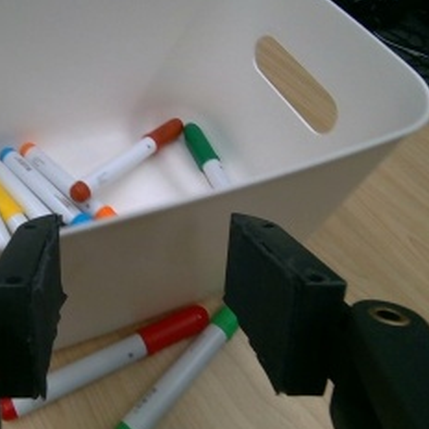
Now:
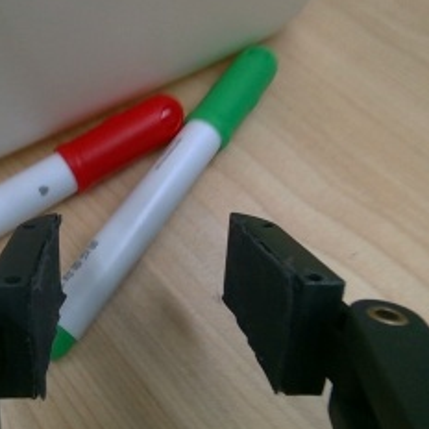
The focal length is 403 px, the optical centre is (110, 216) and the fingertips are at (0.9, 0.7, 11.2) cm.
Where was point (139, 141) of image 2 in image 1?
[184, 330]
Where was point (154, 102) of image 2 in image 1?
[192, 310]
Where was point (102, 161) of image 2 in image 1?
[163, 340]
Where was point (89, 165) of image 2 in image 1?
[155, 342]
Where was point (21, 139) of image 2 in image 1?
[119, 322]
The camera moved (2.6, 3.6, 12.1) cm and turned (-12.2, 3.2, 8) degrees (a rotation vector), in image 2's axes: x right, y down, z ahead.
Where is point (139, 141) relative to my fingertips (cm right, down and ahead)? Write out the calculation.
In image 1: (184, 330)
Lens distortion: small
Corrected for the turn = (184, 330) rotated by (12.2, -3.2, -8) degrees = (167, 232)
Disparity in y = 232 - 141 = 91 px
Pixels from centre = 232 - 216 = 16 px
Depth = (focal length · move down - pixels from centre · move ahead) / disparity = (403 · 3.6 - 16 · 12.1) / 91 = (1450.8 - 193.6) / 91 = 1257.2 / 91 = 13.8 cm
Right of the camera = (x - centre x) · depth / focal length = (139 - 110) · 13.8 / 403 = 1.0 cm
Down from the camera = (y - centre y) · depth / focal length = (141 - 216) · 13.8 / 403 = -2.6 cm
From the fingertips = (right, down, depth) - fingertips = (1.0, -2.6, 13.8) - (0.9, 0.7, 11.2) = (0.1, -3.3, 2.6) cm
Would the fingertips close on that exact spot? no
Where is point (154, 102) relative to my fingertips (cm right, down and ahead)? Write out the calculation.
In image 1: (192, 310)
Lens distortion: small
Corrected for the turn = (192, 310) rotated by (12.2, -3.2, -8) degrees = (173, 212)
Disparity in y = 212 - 102 = 110 px
Pixels from centre = 212 - 216 = -4 px
Depth = (focal length · move down - pixels from centre · move ahead) / disparity = (403 · 3.6 - (-4) · 12.1) / 110 = (1450.8 - (-48.4)) / 110 = 1499.2 / 110 = 13.6 cm
Right of the camera = (x - centre x) · depth / focal length = (154 - 110) · 13.6 / 403 = 1.5 cm
Down from the camera = (y - centre y) · depth / focal length = (102 - 216) · 13.6 / 403 = -3.8 cm
From the fingertips = (right, down, depth) - fingertips = (1.5, -3.8, 13.6) - (0.9, 0.7, 11.2) = (0.6, -4.5, 2.4) cm
Would the fingertips close on that exact spot? no
